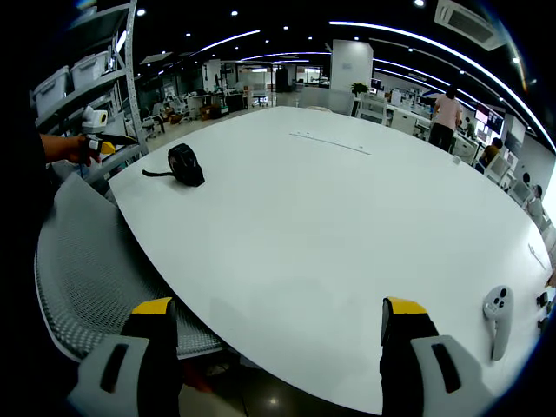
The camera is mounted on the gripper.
(1) How far would I have to move to get from the tape measure at (185, 164) to the spot at (430, 257) in a straight line (cm)? Answer in JSON.
Solution: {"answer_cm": 49.9}
